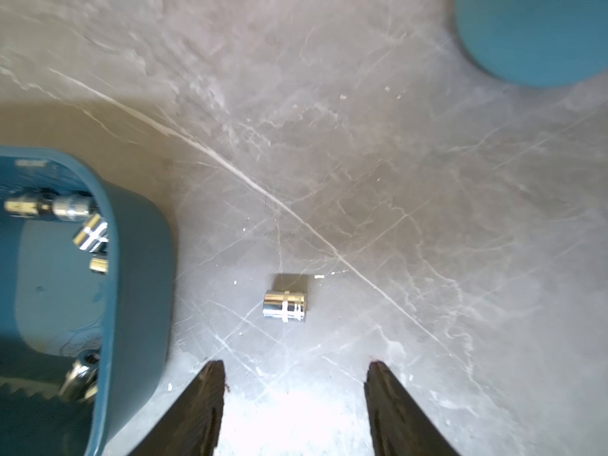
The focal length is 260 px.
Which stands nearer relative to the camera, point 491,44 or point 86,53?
point 491,44

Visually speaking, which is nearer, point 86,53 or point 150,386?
point 150,386

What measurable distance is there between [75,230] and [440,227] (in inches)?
10.35

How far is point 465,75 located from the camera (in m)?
0.17

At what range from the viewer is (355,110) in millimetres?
177

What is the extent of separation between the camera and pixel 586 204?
164 millimetres

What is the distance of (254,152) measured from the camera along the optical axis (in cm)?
18.1

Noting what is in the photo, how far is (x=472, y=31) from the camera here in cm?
16.0

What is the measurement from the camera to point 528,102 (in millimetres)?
170

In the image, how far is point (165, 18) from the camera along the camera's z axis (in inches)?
7.62

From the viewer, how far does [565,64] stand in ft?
0.48

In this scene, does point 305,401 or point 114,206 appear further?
point 305,401

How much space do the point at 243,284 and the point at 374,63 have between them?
0.17m

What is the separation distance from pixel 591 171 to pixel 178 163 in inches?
10.44

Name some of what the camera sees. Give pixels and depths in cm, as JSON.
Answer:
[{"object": "table", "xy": [391, 197], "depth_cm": 17.2}, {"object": "box", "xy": [140, 257], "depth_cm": 13.2}, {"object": "socket", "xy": [284, 305], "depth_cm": 16.6}]

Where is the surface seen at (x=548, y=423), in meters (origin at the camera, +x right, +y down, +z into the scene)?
(0.141, 0.106, 0.158)

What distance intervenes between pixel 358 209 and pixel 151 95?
6.88 inches

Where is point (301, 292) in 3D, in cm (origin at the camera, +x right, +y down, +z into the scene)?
(-0.2, 4.0, 17.2)
